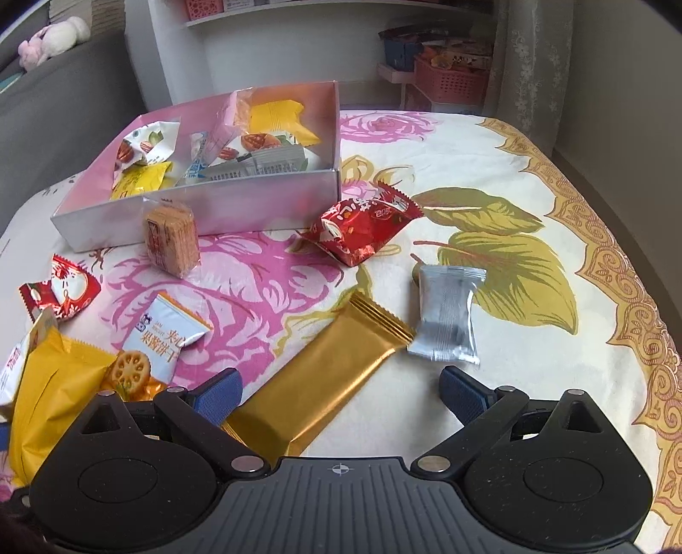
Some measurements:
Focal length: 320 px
Operator: Along the viewing direction, how far away is the spot at pixel <322, 531>?
Robot: Approx. 3.9 cm
Operator: distance from camera to the spot at pixel <262, 320>?
Robot: Approx. 17.0 cm
Operator: The spot at pixel <565, 315> is it farther from camera than the spot at pixel <209, 441>? Reply YES or NO.
Robot: YES
Operator: How far away does the spot at pixel <103, 223> sit from the point where this was shot?
Robot: Approx. 19.1 cm
Operator: How far is the spot at pixel <322, 531> from the spot at pixel <209, 441>?
Robot: Approx. 3.4 cm
Operator: What is the distance between the camera and the spot at pixel <333, 212>?
Robot: Approx. 17.9 cm
